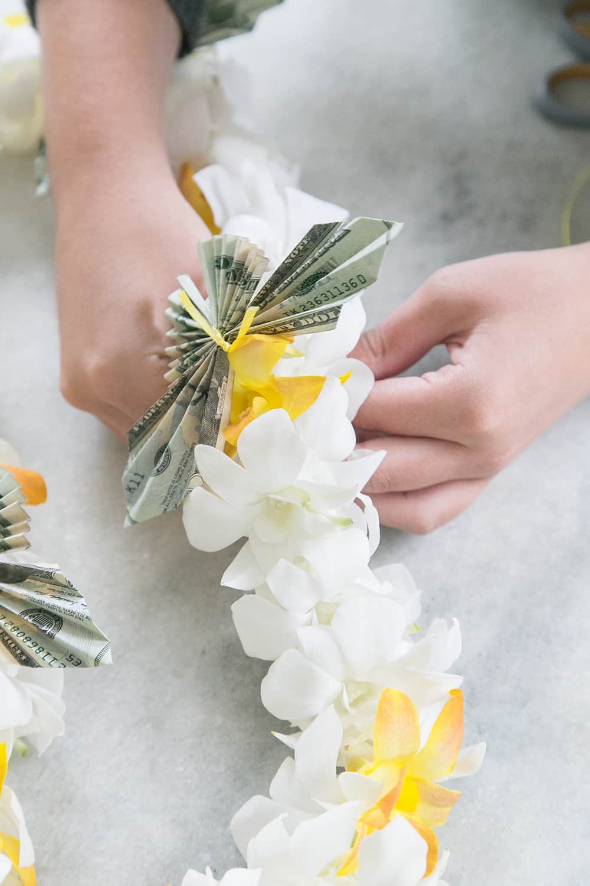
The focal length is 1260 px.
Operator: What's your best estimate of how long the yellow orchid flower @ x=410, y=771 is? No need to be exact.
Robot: ~0.06 m.
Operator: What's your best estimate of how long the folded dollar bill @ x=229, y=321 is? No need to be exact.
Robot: ~0.13 m.
